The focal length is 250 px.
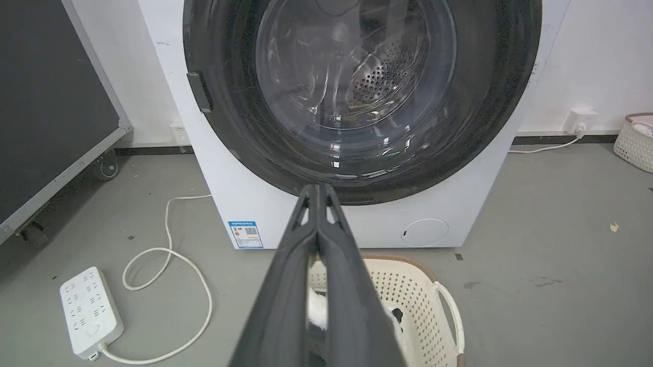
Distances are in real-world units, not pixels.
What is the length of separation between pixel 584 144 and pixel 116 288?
1784 mm

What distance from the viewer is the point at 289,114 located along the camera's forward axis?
457mm

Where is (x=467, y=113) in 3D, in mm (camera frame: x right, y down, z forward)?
(218, -99, 376)

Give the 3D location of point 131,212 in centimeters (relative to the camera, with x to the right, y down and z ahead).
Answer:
(-68.3, 12.4, 86.2)

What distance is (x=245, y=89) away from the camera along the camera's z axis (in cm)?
39.5

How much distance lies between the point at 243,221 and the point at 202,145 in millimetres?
217

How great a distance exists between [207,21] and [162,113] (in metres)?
0.879

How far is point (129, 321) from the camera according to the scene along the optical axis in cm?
56.2

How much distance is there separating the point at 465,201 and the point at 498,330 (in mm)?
282

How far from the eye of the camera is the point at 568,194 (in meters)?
0.804

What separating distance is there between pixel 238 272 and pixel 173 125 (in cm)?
74.0

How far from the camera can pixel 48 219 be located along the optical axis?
86.0 centimetres

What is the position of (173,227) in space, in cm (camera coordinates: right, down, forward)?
(-48.4, 15.9, 79.1)

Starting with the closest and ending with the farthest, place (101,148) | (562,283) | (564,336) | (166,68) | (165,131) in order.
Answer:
(166,68), (564,336), (562,283), (101,148), (165,131)

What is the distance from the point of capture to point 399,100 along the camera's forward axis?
0.446m

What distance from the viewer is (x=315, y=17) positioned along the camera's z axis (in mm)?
365

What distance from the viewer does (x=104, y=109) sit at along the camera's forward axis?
93.3 cm

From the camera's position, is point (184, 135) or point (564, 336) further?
point (184, 135)

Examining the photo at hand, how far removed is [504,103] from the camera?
35.5 cm

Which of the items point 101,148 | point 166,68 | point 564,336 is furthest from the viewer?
point 101,148

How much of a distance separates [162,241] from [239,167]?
461 mm

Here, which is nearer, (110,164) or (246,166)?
(246,166)
